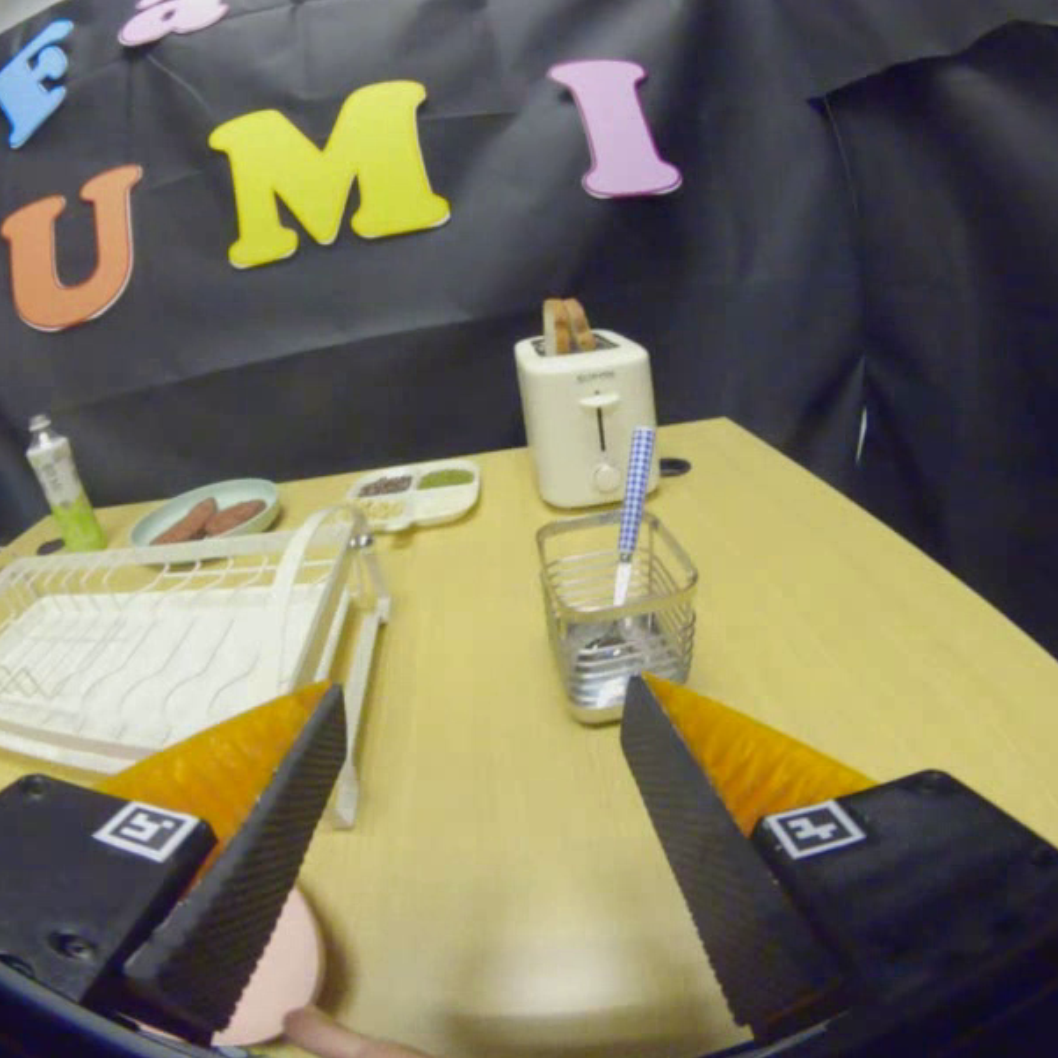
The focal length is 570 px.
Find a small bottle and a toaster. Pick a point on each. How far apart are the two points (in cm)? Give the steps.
Small bottle: at (46, 454), depth ≈ 53.0 cm
Toaster: at (586, 389), depth ≈ 51.8 cm
Gap across the image ≈ 63.0 cm
Depth gap = 53.0 - 51.8 = 1.2 cm
Total distance = √(gap across the image² + depth gap²) = √(63.0² + 1.2²) = 63.0 cm
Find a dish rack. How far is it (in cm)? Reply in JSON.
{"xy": [116, 647], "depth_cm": 36.9}
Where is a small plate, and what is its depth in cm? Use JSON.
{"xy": [241, 489], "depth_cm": 73.9}
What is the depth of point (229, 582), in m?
0.474
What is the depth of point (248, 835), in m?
0.070
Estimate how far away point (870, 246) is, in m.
0.714
